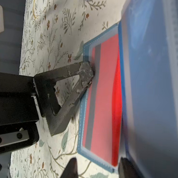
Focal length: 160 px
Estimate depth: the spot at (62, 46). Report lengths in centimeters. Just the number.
23.7
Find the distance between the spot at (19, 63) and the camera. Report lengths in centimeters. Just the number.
60.1
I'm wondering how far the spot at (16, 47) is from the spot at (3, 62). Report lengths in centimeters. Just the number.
6.6
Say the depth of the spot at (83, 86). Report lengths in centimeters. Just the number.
15.3
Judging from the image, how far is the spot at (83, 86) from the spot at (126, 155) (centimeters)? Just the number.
7.7
